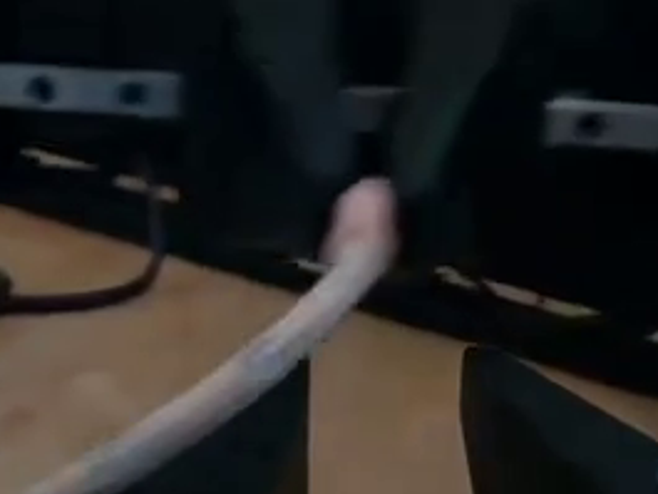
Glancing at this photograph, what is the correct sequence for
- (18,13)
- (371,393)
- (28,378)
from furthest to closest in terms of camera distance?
(371,393) → (28,378) → (18,13)

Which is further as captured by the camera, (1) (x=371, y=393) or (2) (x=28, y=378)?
(1) (x=371, y=393)

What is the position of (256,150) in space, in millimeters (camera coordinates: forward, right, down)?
(154, -14, -19)

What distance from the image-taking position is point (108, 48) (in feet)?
0.60

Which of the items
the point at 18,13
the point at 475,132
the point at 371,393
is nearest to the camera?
the point at 475,132

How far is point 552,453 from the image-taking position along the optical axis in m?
0.07

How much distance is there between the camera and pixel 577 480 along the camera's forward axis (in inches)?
2.77

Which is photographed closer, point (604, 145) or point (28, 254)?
point (604, 145)

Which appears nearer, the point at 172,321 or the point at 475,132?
the point at 475,132

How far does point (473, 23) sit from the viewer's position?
0.536 ft

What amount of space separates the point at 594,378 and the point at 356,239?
538mm

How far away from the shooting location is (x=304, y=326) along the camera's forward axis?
10.0 centimetres

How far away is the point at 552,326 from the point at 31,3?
519 mm

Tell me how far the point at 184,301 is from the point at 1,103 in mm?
363

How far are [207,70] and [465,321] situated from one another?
46.7 centimetres

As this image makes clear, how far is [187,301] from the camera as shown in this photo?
541mm

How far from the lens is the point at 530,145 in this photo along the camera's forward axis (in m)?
0.17

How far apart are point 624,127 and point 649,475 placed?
12.7 cm

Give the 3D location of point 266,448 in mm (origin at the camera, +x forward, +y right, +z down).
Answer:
(75, -6, 19)

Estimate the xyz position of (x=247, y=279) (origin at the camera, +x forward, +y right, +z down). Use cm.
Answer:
(61.0, -6.3, 2.4)

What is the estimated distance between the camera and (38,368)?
0.41 meters

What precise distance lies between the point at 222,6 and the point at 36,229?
0.47m

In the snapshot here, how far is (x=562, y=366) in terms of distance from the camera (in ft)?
1.99
